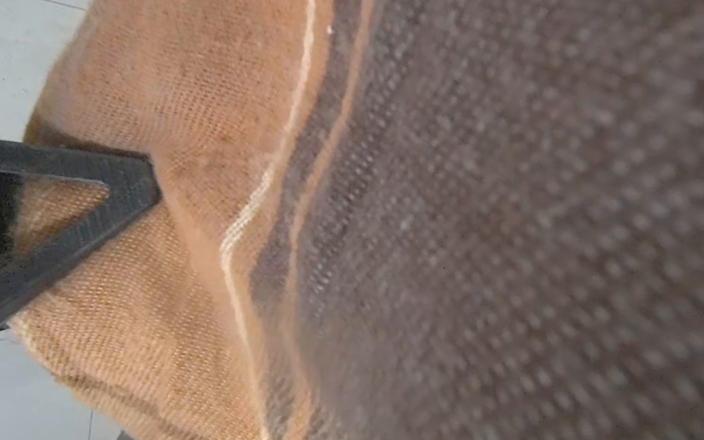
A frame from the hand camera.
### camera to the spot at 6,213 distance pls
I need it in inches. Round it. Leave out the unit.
7

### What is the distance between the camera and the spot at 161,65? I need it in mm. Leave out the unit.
155

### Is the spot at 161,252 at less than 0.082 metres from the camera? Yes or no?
No

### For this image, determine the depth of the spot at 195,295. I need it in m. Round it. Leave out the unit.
0.17

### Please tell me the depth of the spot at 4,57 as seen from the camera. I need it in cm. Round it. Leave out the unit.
54

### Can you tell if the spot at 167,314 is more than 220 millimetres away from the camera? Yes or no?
No

